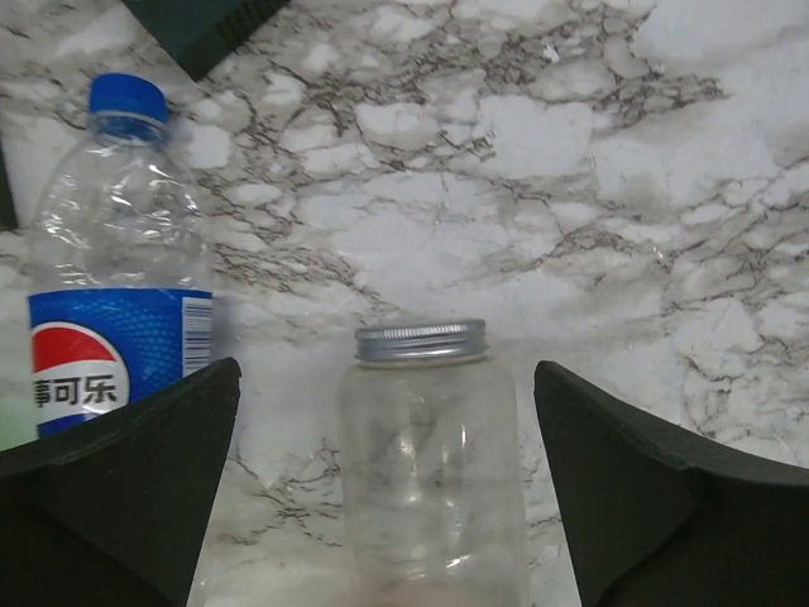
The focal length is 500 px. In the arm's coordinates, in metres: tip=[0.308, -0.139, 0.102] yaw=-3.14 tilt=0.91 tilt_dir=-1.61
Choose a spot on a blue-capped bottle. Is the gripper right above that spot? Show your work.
Blue-capped bottle: pixel (121, 304)
Where the gripper would land: (384, 363)
Offset right in the picture ≈ -0.099 m
Offset up in the picture ≈ 0.022 m
Picture right, in the arm's axes = (cos(yaw), sin(yaw)) = (cos(-3.14), sin(-3.14)) = (-1.000, -0.002)
Picture up, in the arm's axes = (-sin(yaw), cos(yaw)) = (0.002, -1.000)
Move = offset right * picture right + offset up * picture up = -0.099 * (-1.000, -0.002) + 0.022 * (0.002, -1.000) = (0.099, -0.022) m
Goal = tip + move = (0.308, -0.139) + (0.099, -0.022) = (0.407, -0.161) m
Length of the move = sqrt(0.099^2 + (-0.022)^2) = 0.101 m
Lined up (within 0.02 m)? 0.101 >= 0.02, so no
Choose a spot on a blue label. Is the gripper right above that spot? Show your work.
Blue label: pixel (110, 347)
Where the gripper would land: (384, 363)
Offset right in the picture ≈ -0.102 m
Offset up in the picture ≈ 0.006 m
Picture right, in the arm's axes = (cos(yaw), sin(yaw)) = (cos(-3.14), sin(-3.14)) = (-1.000, -0.002)
Picture up, in the arm's axes = (-sin(yaw), cos(yaw)) = (0.002, -1.000)
Move = offset right * picture right + offset up * picture up = -0.102 * (-1.000, -0.002) + 0.006 * (0.002, -1.000) = (0.102, -0.006) m
Goal = tip + move = (0.308, -0.139) + (0.102, -0.006) = (0.410, -0.145) m
Length of the move = sqrt(0.102^2 + (-0.006)^2) = 0.102 m
Lined up (within 0.02 m)? 0.102 >= 0.02, so no
